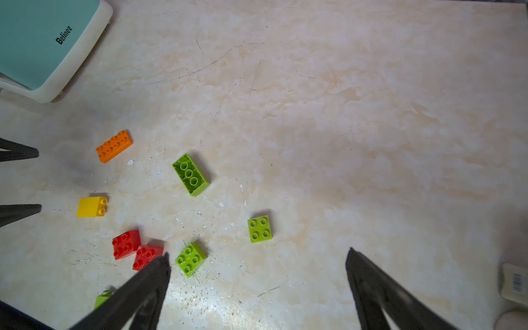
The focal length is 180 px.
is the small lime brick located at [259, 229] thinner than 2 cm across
No

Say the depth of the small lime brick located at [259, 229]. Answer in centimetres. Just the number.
27.3

